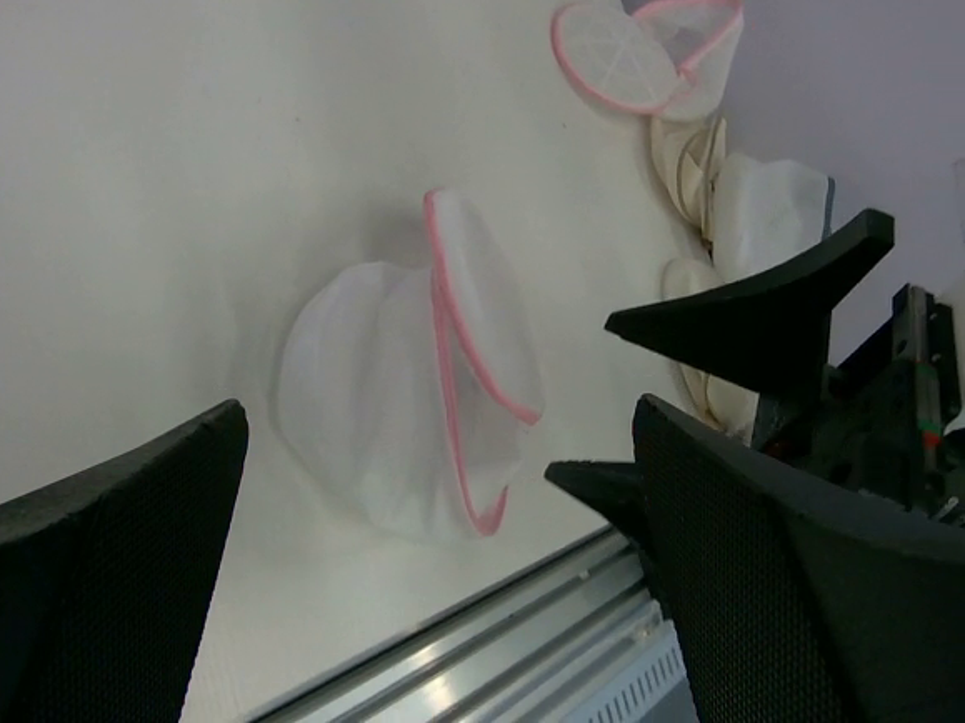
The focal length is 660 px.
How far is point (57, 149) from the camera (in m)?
0.342
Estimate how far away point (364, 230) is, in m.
0.464
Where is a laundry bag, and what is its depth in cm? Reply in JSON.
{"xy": [399, 405], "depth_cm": 35.3}
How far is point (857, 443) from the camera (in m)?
0.194
